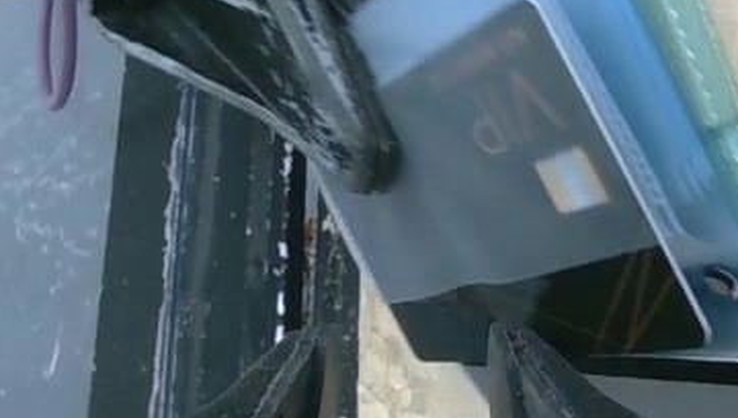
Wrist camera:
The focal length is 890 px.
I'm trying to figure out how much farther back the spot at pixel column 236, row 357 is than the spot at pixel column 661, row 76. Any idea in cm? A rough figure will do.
24 cm.

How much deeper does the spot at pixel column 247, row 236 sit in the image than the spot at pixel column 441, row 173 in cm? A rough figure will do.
21 cm.

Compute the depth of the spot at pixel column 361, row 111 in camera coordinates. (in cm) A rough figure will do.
15 cm.

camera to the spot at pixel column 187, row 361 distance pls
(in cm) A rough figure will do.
37 cm.

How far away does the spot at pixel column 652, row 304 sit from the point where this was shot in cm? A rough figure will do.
12 cm.

